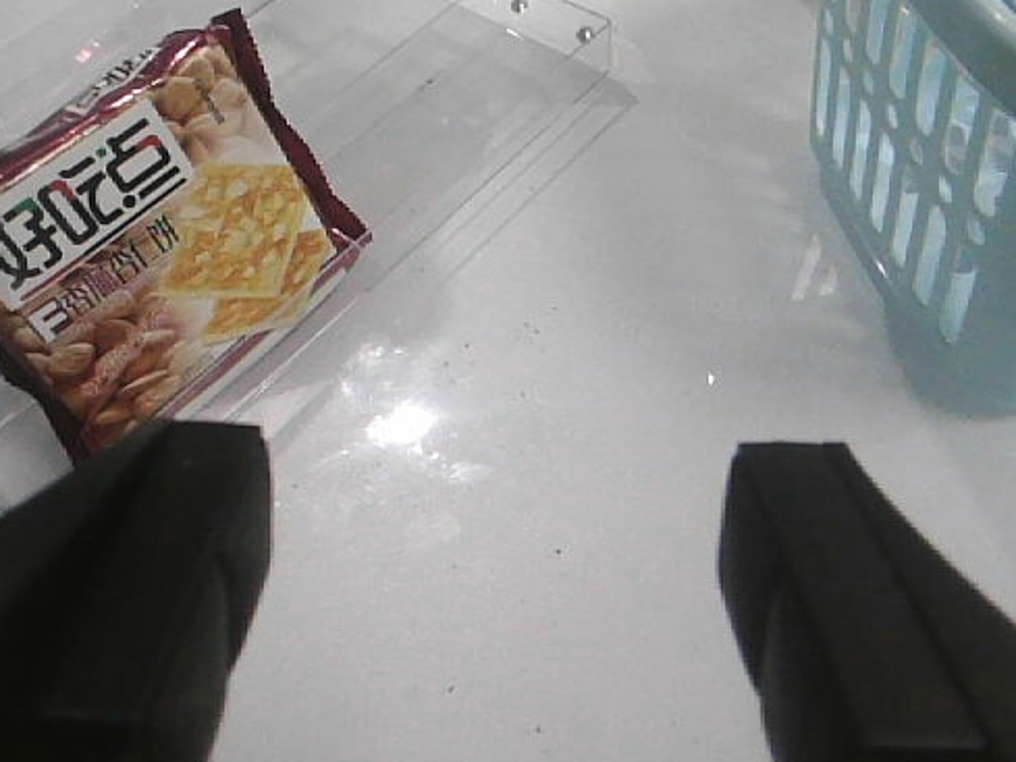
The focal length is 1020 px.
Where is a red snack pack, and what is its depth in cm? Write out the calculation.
Location: (163, 229)
Opposite edges: (50, 118), (228, 372)
Size in pixels = √((228 − 50)² + (372 − 118)²) = 310 px
True size ≈ 11.8 cm
Depth = focal length × true size ÷ size in pixels = 1020 × 11.8 ÷ 310 = 38.8 cm
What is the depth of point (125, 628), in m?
0.08
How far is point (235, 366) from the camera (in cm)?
41.3
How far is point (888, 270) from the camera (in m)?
0.41
